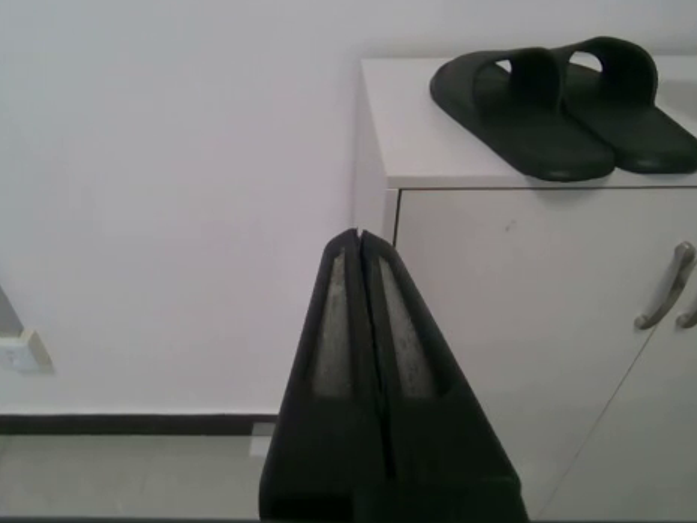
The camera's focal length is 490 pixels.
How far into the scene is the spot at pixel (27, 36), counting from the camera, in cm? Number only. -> 47.6
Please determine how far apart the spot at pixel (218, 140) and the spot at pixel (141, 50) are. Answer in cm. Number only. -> 12.1
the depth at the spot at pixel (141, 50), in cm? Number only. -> 49.4
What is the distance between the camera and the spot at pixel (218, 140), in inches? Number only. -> 22.1
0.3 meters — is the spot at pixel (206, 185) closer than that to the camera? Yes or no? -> No
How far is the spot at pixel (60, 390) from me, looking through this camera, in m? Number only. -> 0.813
